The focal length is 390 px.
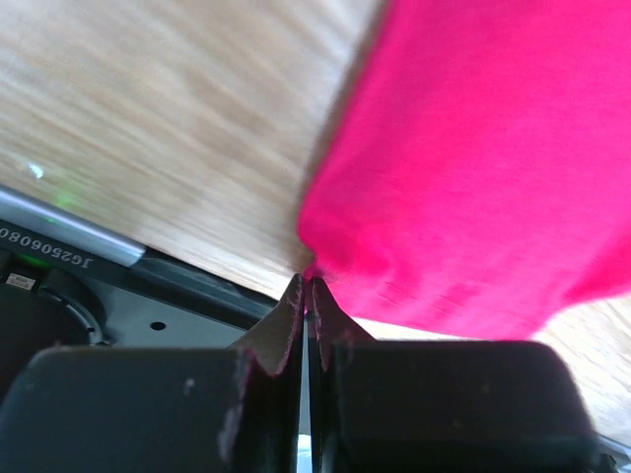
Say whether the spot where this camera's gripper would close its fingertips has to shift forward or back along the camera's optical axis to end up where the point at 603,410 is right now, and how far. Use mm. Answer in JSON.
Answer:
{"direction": "forward", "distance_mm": 202}

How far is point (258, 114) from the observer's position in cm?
11.4

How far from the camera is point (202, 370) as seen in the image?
0.033 m

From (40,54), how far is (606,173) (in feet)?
0.623

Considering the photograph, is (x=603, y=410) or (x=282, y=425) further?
(x=603, y=410)

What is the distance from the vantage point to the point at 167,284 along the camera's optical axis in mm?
158

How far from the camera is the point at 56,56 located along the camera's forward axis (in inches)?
3.76

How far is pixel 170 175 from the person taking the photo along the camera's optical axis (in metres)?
0.123

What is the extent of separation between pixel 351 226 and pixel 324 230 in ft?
0.034

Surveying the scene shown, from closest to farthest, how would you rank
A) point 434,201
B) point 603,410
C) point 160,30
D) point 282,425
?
1. point 282,425
2. point 160,30
3. point 434,201
4. point 603,410

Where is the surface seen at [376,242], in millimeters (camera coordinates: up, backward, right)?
(-2, -155, 24)

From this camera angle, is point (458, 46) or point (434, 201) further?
point (434, 201)

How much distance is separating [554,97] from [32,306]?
180 mm

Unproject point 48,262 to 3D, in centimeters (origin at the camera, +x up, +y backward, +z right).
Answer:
(-0.8, -13.3, -9.3)

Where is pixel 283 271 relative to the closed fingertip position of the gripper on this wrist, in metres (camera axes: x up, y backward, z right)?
(0.005, -0.013, -0.010)

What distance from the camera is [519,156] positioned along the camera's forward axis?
13.8 cm

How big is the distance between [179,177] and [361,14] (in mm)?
72

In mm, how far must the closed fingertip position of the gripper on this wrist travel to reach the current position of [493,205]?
80

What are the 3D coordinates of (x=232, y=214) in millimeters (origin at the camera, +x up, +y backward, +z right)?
(9, -138, -30)

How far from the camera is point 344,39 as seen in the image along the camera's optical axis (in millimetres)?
103

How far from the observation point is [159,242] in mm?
142

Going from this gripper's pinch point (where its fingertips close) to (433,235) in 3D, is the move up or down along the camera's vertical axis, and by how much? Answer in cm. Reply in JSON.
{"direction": "up", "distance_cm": 2.0}

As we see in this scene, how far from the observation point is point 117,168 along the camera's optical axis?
119 mm

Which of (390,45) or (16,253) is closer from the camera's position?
(390,45)

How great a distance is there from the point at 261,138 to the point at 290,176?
17mm

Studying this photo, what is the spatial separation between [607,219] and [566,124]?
0.060m

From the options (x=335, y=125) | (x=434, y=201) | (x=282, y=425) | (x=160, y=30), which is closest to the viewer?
(x=282, y=425)
